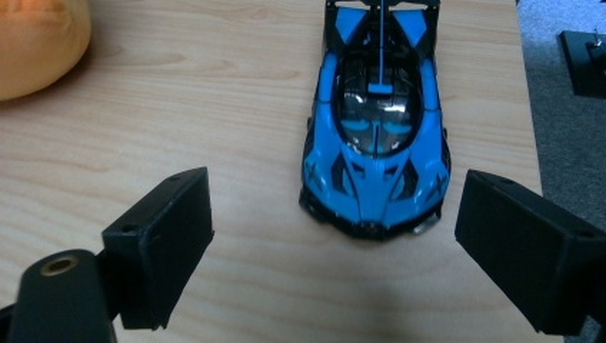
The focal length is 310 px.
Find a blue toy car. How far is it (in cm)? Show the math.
Pixel: (375, 173)
Edges: (309, 119), (440, 119)
Span in the image = 440 - 309 = 131 px
Actual span: about 6.4 cm
Depth = focal length * actual span / span in the image = 310 * 6.4 / 131 = 15.1 cm
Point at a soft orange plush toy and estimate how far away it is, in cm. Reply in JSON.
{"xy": [45, 25], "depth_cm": 16.4}
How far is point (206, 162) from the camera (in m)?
0.171
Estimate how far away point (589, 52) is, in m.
1.006
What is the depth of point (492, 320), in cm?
12.5
